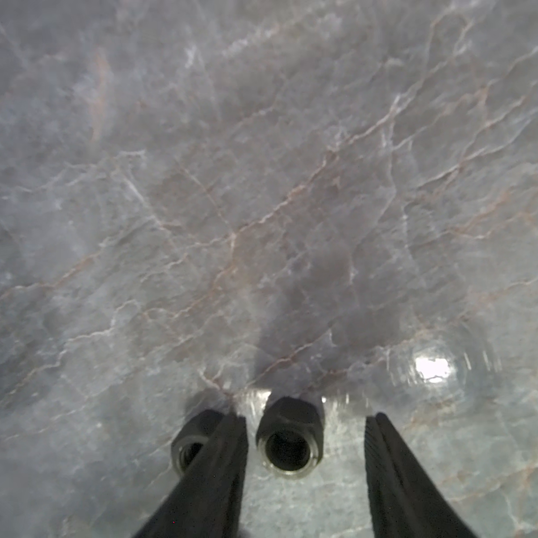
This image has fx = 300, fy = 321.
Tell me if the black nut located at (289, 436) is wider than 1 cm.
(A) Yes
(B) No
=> A
